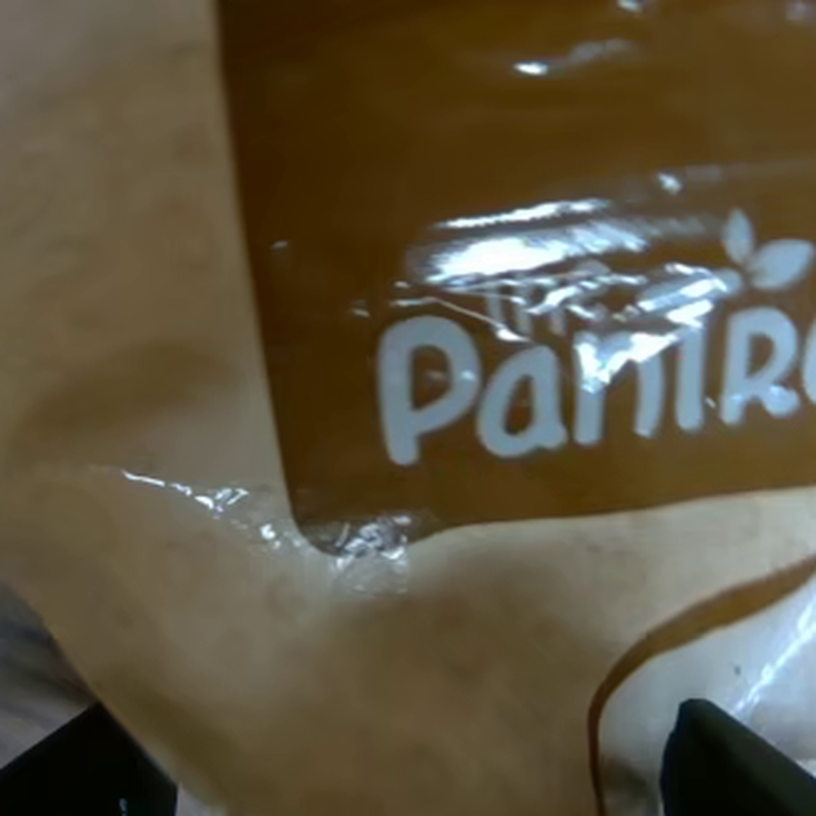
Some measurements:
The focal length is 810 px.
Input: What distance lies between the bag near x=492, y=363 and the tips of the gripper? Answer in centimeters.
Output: ~4.5cm
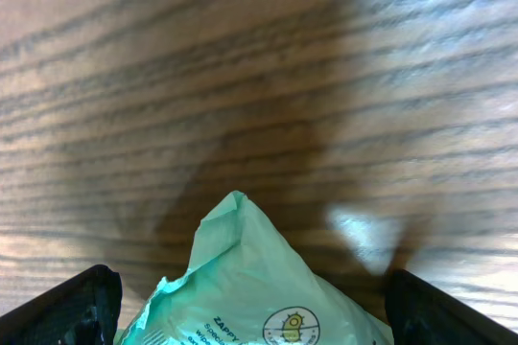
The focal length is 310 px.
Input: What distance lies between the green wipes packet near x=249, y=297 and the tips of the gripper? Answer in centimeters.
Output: ~1.8cm
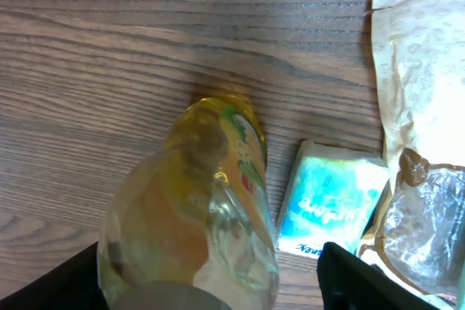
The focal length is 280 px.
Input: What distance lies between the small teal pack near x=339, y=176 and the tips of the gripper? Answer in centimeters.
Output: ~9.8cm
